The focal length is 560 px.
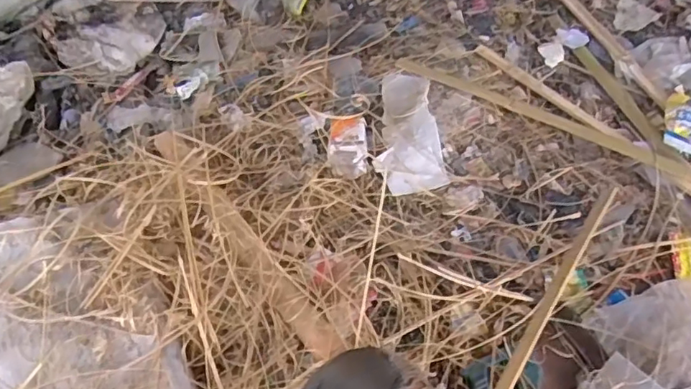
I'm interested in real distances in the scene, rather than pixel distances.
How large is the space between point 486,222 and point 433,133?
17.7 centimetres

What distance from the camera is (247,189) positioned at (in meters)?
0.861

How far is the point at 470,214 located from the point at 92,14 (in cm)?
77.8

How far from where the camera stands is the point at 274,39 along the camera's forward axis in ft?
3.631

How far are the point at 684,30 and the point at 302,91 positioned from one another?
81.4 centimetres

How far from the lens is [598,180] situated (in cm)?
94.9

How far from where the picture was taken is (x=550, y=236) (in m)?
0.873

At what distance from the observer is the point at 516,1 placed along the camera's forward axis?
3.961 ft

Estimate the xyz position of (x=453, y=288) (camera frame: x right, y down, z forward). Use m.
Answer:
(0.161, 0.139, 0.828)

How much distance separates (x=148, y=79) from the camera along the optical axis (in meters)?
1.037

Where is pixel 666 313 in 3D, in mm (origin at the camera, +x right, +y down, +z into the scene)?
(434, 161, 752)

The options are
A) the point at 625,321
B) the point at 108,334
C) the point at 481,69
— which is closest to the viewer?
the point at 108,334

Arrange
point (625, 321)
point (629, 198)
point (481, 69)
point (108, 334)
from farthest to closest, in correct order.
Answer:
point (481, 69), point (629, 198), point (625, 321), point (108, 334)

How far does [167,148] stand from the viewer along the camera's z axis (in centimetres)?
87.4

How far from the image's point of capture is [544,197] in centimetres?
92.0

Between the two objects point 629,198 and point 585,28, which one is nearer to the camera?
point 629,198

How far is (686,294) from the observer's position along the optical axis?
29.40 inches

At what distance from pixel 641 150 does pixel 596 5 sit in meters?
0.423

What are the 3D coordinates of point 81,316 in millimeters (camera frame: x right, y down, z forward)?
(-307, 143, 648)

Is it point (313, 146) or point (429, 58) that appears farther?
point (429, 58)

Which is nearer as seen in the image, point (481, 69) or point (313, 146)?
point (313, 146)

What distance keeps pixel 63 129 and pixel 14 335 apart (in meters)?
0.409

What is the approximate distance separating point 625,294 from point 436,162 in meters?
0.347
